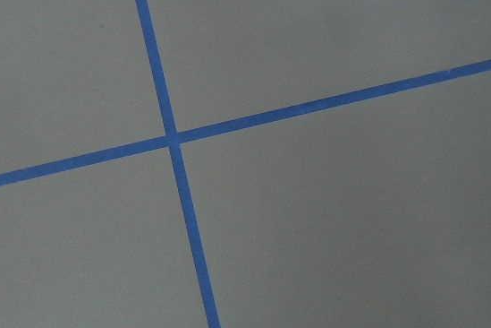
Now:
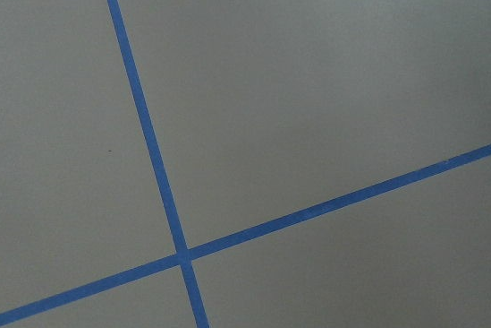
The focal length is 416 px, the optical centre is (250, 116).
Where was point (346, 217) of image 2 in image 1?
[339, 116]
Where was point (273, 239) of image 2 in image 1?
[263, 131]
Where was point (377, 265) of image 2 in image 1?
[364, 165]
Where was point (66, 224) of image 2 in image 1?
[55, 97]
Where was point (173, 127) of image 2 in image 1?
[170, 8]
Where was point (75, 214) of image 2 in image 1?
[64, 88]
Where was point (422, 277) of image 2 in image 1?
[406, 180]
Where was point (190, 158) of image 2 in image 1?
[185, 42]
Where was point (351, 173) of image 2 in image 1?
[350, 73]
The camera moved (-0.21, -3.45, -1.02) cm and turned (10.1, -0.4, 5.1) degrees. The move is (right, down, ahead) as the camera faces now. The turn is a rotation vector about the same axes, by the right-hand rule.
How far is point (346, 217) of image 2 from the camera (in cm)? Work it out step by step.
Match in image 1: (339, 116)
Lens distortion: small
Without the rotation = (339, 116) rotated by (-10.1, 0.4, -5.1) degrees = (346, 182)
Disparity in y = 182 - 217 = -35 px
Pixels from centre = 182 - 116 = 66 px
Depth = (focal length × move down - pixels from centre × move ahead) / disparity = (416 × (-3.45) - 66 × (-1.02)) / (-35) = (-1435.2 - (-67.32)) / (-35) = -1367.88 / (-35) = 39.1 cm
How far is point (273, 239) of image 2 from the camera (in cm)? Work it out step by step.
Match in image 1: (263, 131)
Lens distortion: small
Without the rotation = (263, 131) rotated by (-10.1, 0.4, -5.1) degrees = (271, 204)
Disparity in y = 204 - 239 = -35 px
Pixels from centre = 204 - 116 = 88 px
Depth = (focal length × move down - pixels from centre × move ahead) / disparity = (416 × (-3.45) - 88 × (-1.02)) / (-35) = (-1435.2 - (-89.76)) / (-35) = -1345.44 / (-35) = 38.4 cm
